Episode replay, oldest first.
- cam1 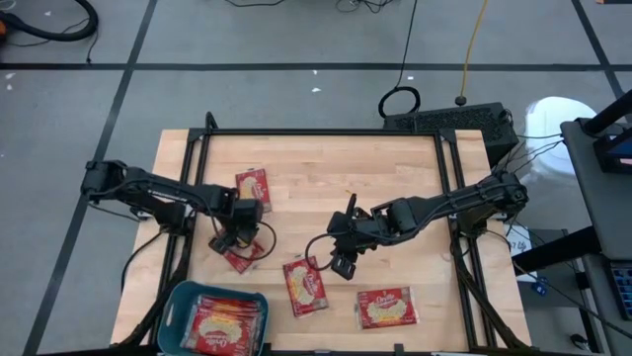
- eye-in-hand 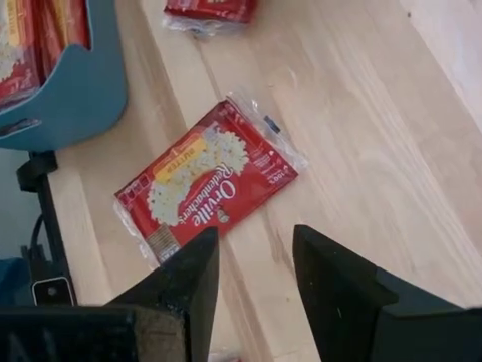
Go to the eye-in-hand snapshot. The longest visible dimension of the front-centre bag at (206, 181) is 168 millimeters.
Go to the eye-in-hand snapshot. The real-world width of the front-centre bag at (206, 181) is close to 102 millimeters.
